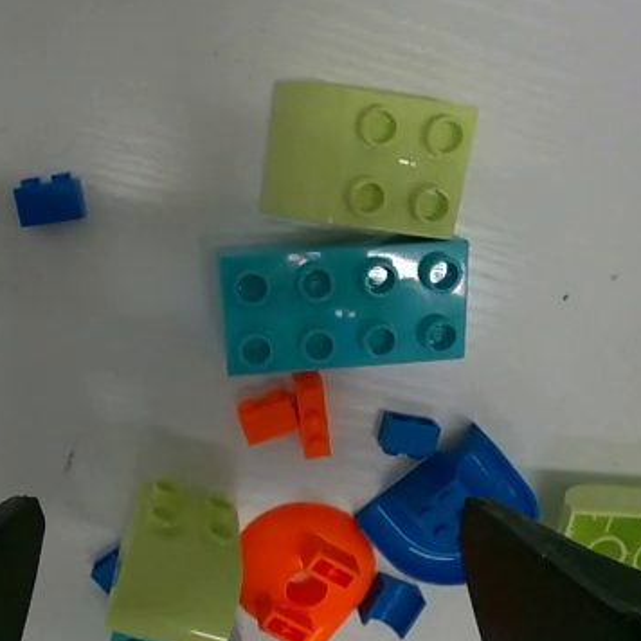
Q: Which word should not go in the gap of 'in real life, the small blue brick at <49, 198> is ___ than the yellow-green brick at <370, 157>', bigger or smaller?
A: bigger
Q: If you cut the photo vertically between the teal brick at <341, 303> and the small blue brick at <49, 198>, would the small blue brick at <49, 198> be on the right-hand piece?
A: no
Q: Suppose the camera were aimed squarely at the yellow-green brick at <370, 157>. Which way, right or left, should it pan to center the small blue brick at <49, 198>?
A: left
